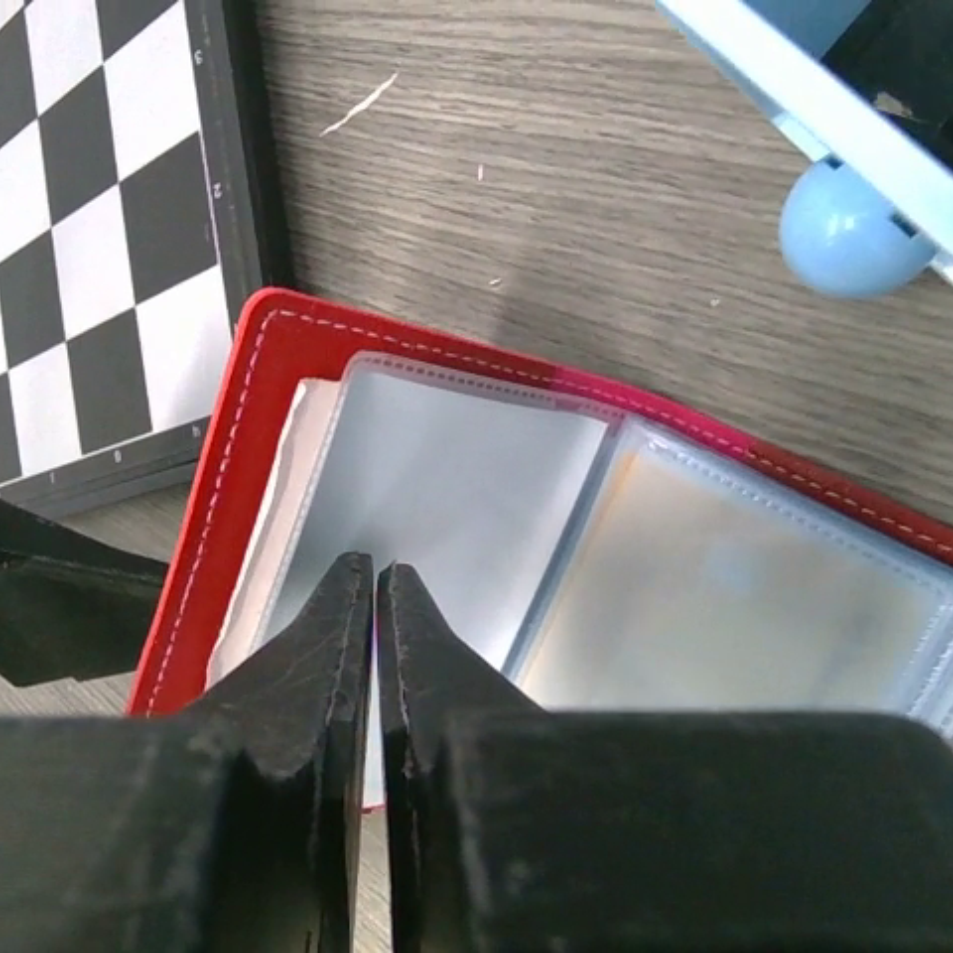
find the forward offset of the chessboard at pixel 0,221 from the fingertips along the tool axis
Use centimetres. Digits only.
15.8
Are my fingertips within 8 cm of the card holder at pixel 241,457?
yes
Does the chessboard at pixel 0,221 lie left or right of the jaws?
left
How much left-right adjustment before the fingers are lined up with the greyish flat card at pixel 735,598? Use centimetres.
right 6.1
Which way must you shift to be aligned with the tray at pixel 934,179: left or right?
right
